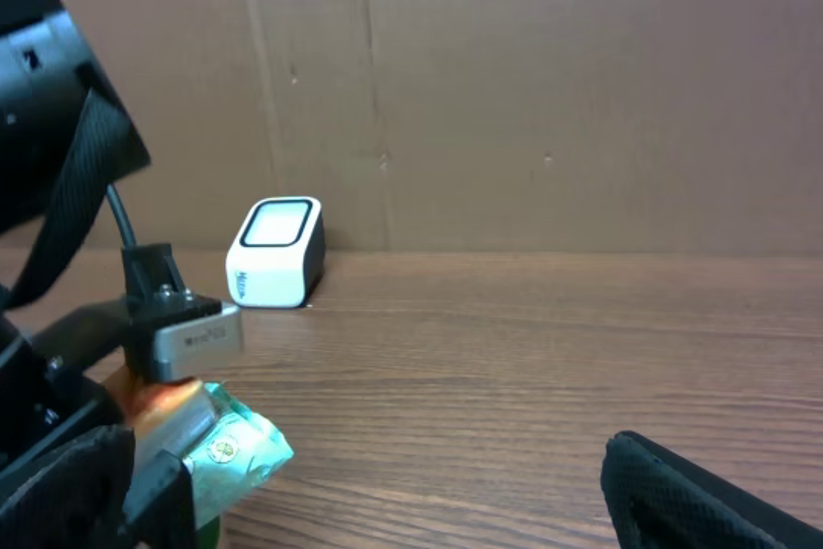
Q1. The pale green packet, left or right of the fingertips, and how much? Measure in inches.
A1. 2.2 left

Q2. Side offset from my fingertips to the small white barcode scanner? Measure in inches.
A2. 4.0 left

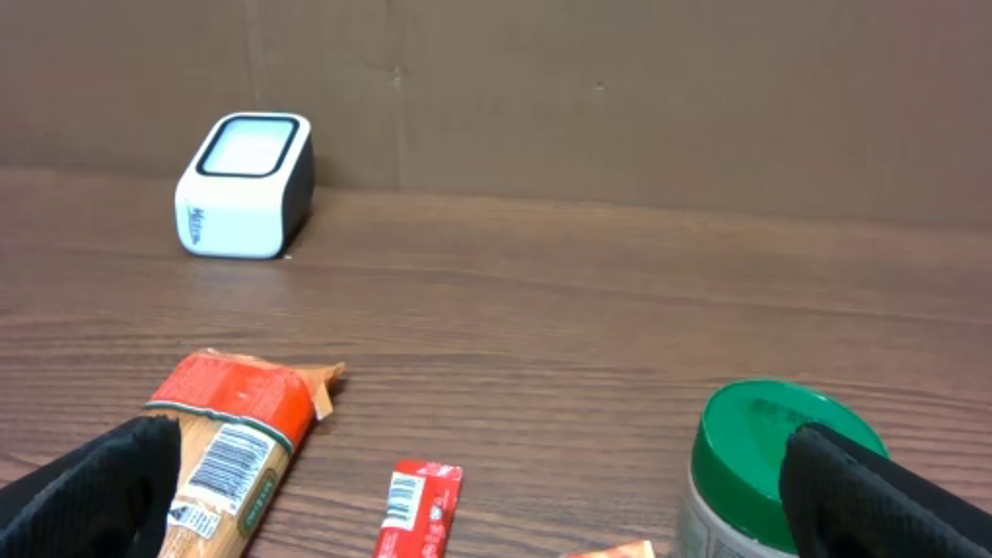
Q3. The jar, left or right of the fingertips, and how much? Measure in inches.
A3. 3.5 right

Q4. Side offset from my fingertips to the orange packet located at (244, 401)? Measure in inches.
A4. 4.8 left

